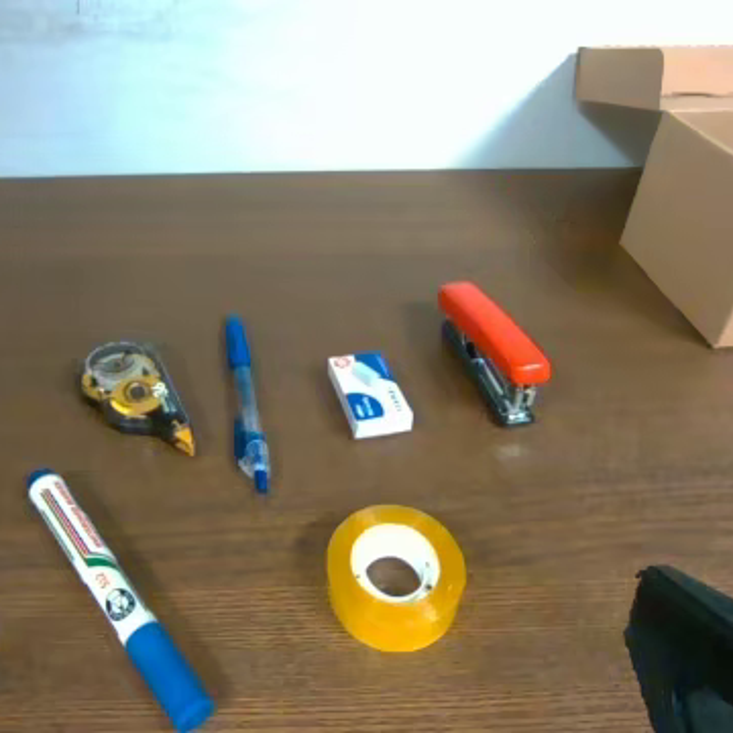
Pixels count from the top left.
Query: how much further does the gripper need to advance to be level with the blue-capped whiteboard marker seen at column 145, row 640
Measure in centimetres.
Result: Approx. 10 centimetres.
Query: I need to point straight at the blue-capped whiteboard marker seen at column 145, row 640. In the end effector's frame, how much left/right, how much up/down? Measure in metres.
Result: Left: 0.06 metres, down: 0.12 metres.
